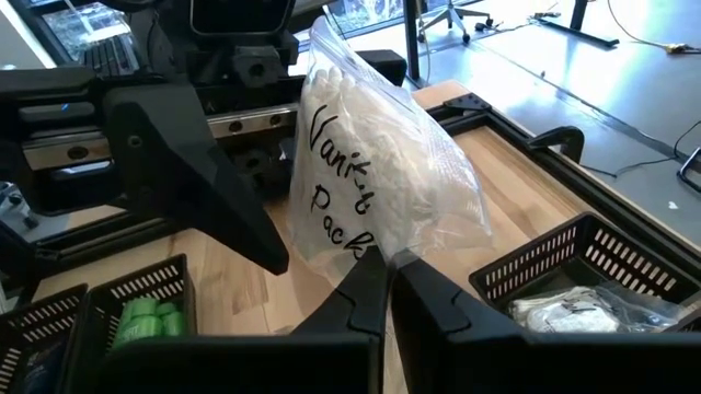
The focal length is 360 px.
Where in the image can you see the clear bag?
[378,164]

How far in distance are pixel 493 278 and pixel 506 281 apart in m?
0.02

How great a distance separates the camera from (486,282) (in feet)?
1.12

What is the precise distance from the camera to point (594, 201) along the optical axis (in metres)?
0.43

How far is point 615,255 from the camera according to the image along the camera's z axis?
1.141ft

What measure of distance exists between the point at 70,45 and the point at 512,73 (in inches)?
134.91

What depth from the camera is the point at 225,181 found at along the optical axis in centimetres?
12.3

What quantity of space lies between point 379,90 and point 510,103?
2.36m

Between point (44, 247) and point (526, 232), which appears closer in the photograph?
point (526, 232)

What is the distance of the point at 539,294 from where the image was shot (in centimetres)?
34.6

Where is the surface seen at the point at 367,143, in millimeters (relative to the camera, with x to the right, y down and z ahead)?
(3, -15, 102)

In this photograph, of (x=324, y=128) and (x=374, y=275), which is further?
(x=324, y=128)

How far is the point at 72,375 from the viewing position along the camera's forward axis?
12.68 inches

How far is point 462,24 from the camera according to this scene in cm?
303.6

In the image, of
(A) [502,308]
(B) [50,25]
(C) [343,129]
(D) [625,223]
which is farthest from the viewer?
(B) [50,25]

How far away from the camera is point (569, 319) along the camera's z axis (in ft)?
0.95

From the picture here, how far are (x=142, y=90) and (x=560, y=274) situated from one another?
399 mm

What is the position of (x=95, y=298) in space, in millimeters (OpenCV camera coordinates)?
(-295, 114, 395)
